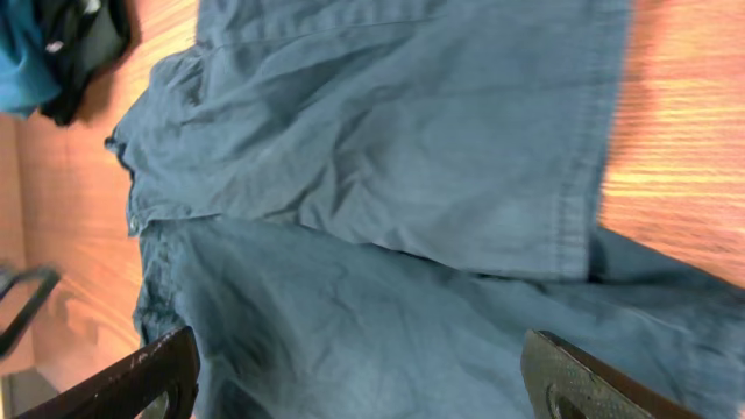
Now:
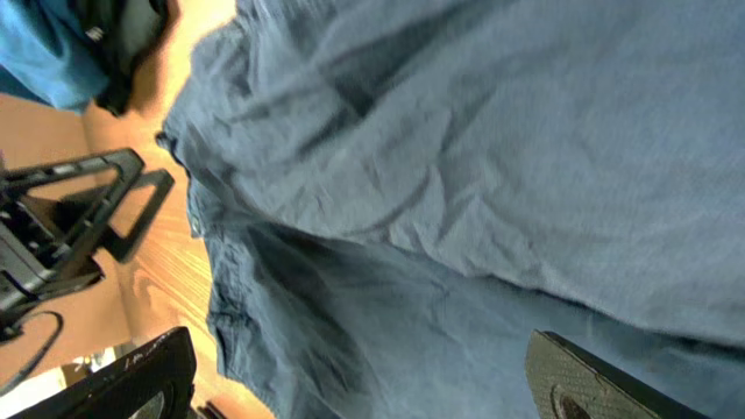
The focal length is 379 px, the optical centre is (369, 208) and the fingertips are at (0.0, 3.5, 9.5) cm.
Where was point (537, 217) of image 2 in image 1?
[395, 194]
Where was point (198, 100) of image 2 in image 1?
[153, 108]
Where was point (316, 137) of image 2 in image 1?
[249, 140]
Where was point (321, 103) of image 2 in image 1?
[256, 112]
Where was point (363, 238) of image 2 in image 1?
[280, 218]
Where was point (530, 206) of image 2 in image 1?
[391, 187]
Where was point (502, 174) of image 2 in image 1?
[374, 165]
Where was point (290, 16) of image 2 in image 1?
[237, 49]
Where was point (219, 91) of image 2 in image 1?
[174, 100]
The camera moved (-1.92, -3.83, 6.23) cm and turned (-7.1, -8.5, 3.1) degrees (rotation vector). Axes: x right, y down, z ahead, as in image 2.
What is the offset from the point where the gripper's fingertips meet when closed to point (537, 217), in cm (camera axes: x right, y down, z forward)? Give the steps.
In image 1: (395, 194)
Lens distortion: small
Corrected for the turn = (395, 194) rotated by (7.1, 8.5, -3.1) degrees = (451, 143)
Shift in x = 451 - 537 = -86 px
Pixels from centre = 451 - 369 = 82 px
Depth = (focal length · move right - pixels from centre · move ahead) / shift = (379 · (-1.92) - 82 · 6.23) / (-86) = (-727.68 - 510.86) / (-86) = -1238.54 / (-86) = 14.4 cm
Right of the camera = (x - centre x) · depth / focal length = (537 - 369) · 14.4 / 379 = 6.4 cm
Down from the camera = (y - centre y) · depth / focal length = (217 - 208) · 14.4 / 379 = 0.3 cm
From the fingertips = (right, down, depth) - fingertips = (6.4, 0.3, 14.4) - (0.0, 3.5, 9.5) = (6.4, -3.2, 4.9) cm
Is that point where the fingertips would close? no
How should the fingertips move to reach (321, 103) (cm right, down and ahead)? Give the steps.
In image 1: (256, 112)
Lens distortion: small
Corrected for the turn = (256, 112) rotated by (7.1, 8.5, -3.1) degrees = (306, 69)
Shift in y = 69 - 103 = -34 px
Pixels from centre = 69 - 208 = -139 px
Depth = (focal length · move down - pixels from centre · move ahead) / shift = (379 · (-3.83) - (-139) · 6.23) / (-34) = (-1451.57 - (-865.97)) / (-34) = -585.6 / (-34) = 17.2 cm
Right of the camera = (x - centre x) · depth / focal length = (321 - 369) · 17.2 / 379 = -2.2 cm
Down from the camera = (y - centre y) · depth / focal length = (103 - 208) · 17.2 / 379 = -4.8 cm
From the fingertips = (right, down, depth) - fingertips = (-2.2, -4.8, 17.2) - (0.0, 3.5, 9.5) = (-2.2, -8.3, 7.7) cm
Is that point where the fingertips would close? no
